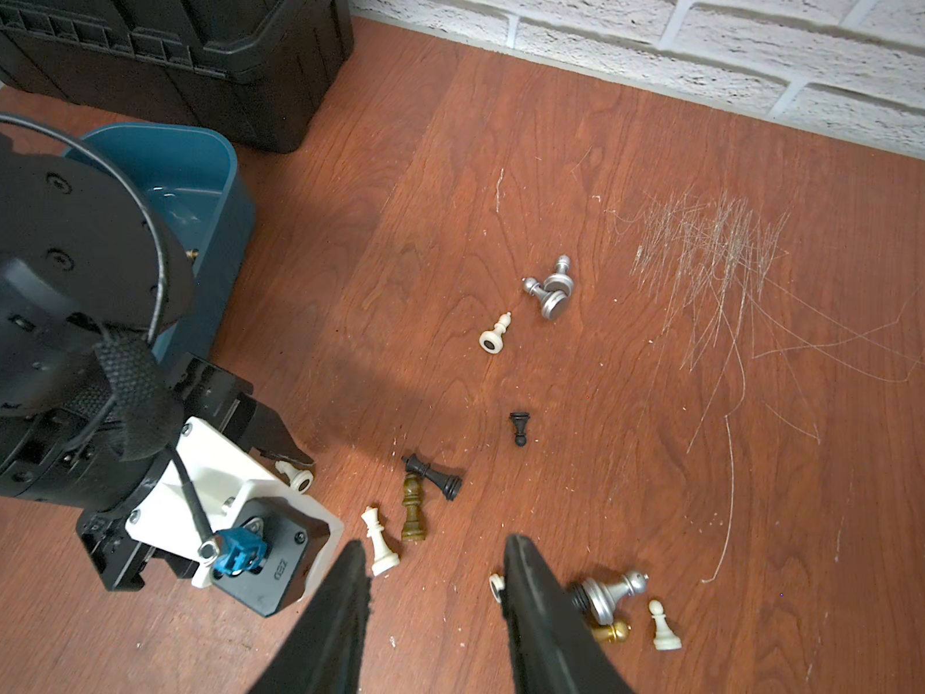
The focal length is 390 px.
**my fingertips and the white pawn, less than 400 millimeters apart? Answer yes or no.**
yes

